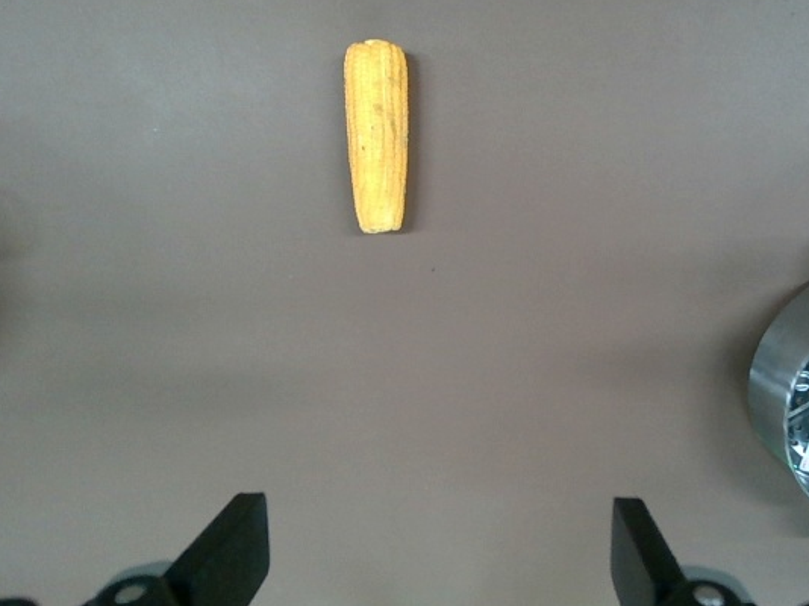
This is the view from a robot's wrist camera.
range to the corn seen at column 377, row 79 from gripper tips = 39.0 centimetres.
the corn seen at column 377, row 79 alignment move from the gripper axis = Left by 7.1 centimetres, then up by 19.7 centimetres.
